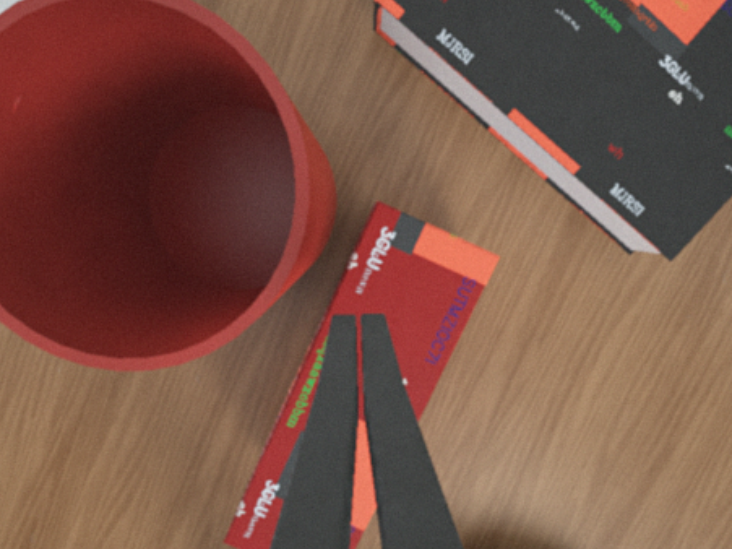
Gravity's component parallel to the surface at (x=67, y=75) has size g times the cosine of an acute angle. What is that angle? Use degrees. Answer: 0
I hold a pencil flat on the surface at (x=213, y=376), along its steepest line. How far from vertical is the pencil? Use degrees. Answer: 90
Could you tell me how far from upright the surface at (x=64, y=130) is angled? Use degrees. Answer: 0
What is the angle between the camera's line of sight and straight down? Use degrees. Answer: 7
